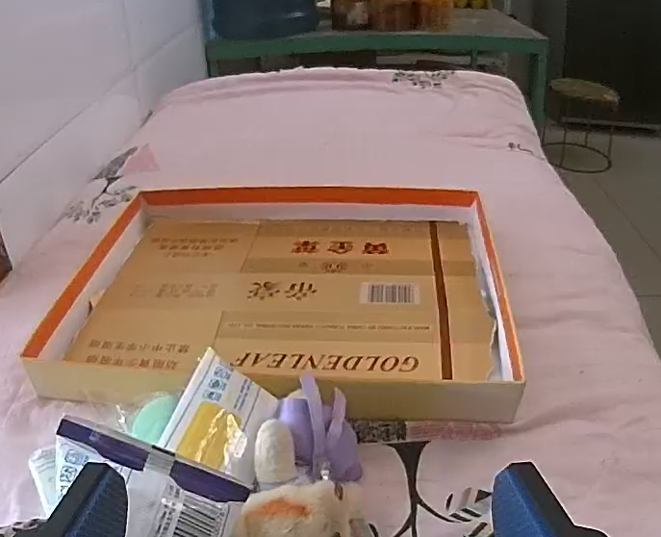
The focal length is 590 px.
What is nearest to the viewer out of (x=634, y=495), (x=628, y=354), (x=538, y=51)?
(x=634, y=495)

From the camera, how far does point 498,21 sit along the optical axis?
147.0 cm

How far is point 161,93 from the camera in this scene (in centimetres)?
99.3

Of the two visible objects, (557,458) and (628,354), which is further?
(628,354)

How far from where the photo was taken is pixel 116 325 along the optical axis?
15.74 inches

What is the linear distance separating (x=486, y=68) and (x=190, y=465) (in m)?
2.314

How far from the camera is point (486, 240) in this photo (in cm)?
44.2

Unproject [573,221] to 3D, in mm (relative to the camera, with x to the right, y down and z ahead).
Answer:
(227, -46, 521)

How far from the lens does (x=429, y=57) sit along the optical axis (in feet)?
6.779

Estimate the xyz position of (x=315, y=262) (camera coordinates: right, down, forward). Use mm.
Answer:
(-12, -5, 457)

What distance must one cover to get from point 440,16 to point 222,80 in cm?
67.6

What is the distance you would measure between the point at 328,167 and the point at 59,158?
0.995ft

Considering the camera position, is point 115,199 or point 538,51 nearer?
point 115,199

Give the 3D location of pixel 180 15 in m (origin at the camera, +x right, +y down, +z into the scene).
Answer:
(-0.301, -0.520, 1.110)

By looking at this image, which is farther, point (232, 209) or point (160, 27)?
point (160, 27)

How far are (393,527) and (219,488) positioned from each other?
97mm

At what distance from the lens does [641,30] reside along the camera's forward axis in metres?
2.063

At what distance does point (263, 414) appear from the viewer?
0.292 metres

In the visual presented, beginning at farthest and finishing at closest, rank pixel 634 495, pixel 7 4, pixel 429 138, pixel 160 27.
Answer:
1. pixel 160 27
2. pixel 429 138
3. pixel 7 4
4. pixel 634 495

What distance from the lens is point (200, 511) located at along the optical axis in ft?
0.675

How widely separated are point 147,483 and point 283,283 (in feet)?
0.791

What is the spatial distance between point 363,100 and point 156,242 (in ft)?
1.369

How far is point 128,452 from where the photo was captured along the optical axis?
0.211 meters
